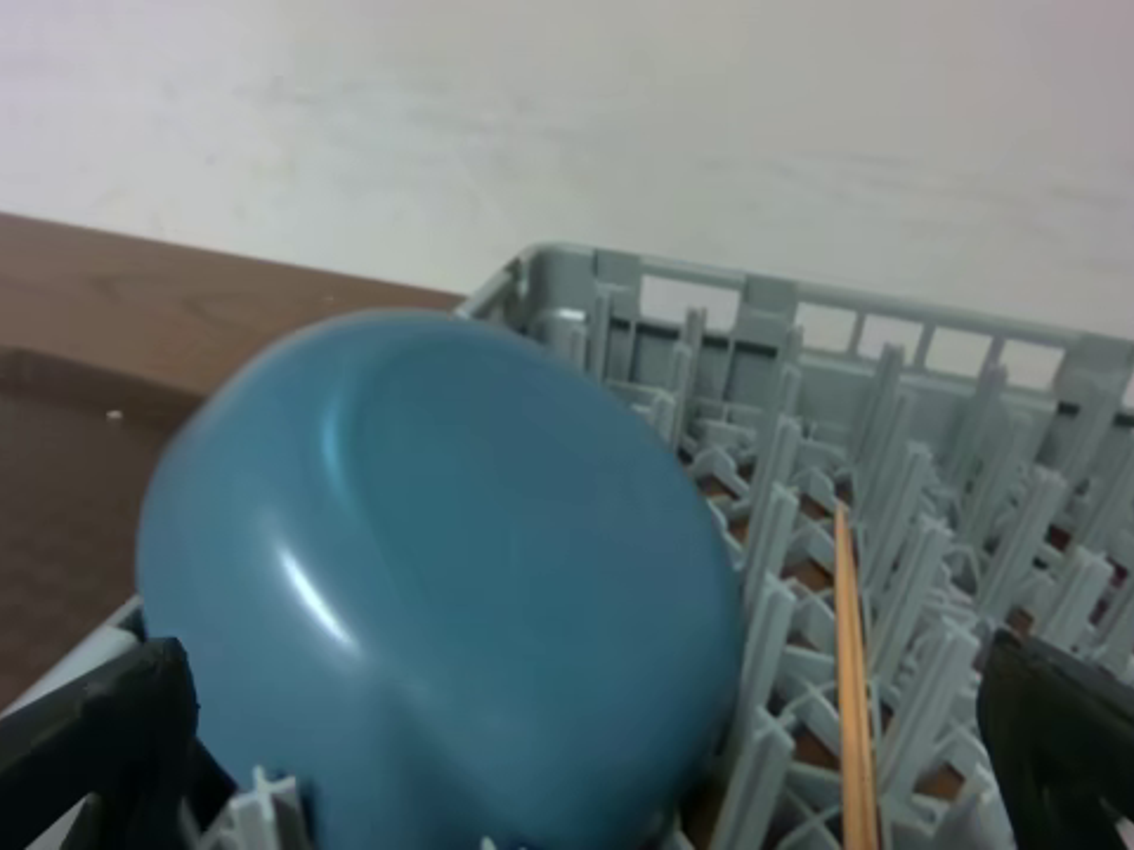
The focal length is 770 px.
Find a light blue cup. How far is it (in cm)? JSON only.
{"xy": [438, 582], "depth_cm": 19.0}
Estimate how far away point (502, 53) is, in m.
0.554
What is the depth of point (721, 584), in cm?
24.9
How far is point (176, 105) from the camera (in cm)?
63.1
